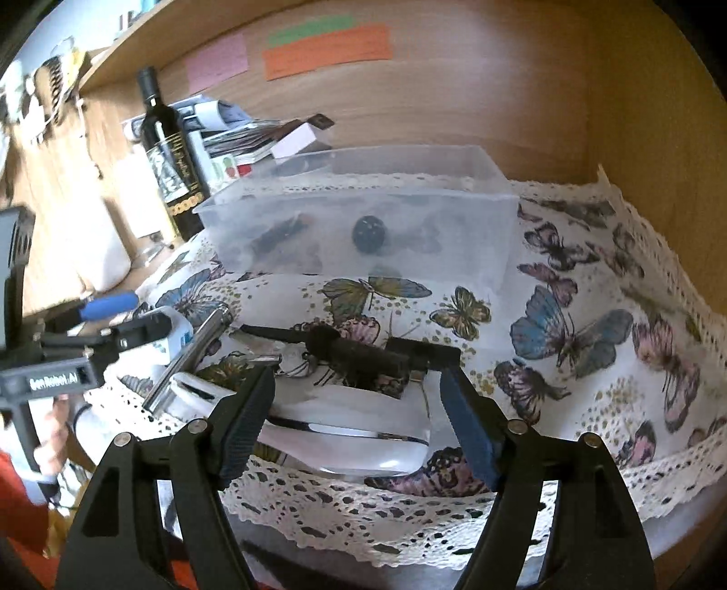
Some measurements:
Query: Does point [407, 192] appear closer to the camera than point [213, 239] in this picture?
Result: yes
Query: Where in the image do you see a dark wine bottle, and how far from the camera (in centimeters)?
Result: [171, 154], 27.5 centimeters
